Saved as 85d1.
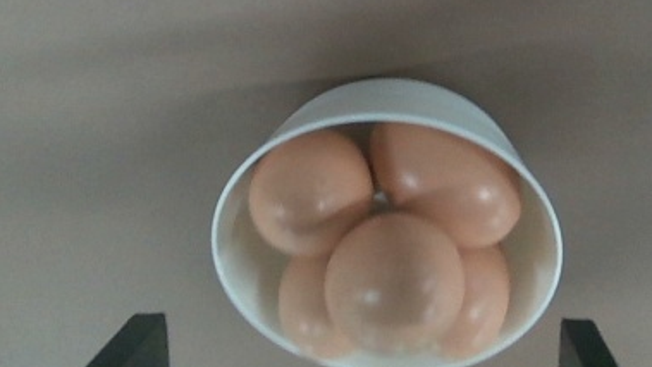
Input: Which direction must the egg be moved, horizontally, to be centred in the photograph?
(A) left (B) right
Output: (A)
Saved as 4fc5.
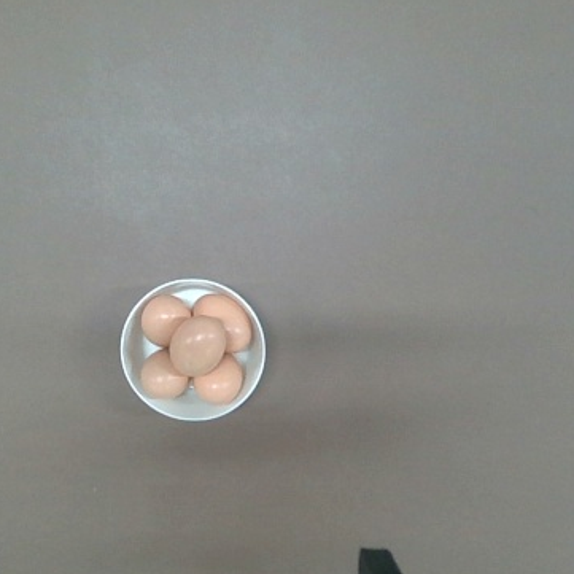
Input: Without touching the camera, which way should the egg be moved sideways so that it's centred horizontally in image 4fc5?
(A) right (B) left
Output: (A)
